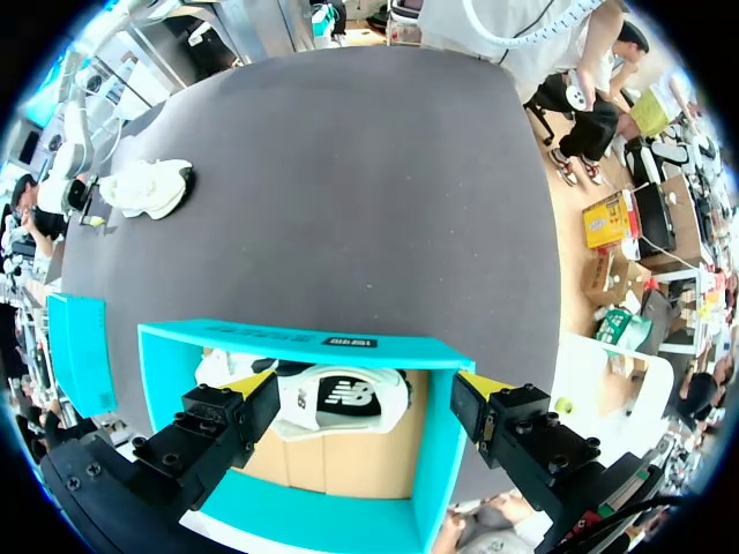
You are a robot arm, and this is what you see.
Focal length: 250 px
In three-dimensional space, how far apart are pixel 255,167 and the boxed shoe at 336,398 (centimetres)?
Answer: Best guess: 37.9 cm.
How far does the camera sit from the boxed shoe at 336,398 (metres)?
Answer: The boxed shoe at 336,398 sits about 0.270 m away.
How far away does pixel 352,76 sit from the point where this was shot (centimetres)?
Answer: 36.6 cm.
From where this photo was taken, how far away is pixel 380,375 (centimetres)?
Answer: The depth is 23.5 cm.
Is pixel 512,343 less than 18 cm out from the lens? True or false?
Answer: false
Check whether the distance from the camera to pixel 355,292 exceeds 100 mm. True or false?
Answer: true
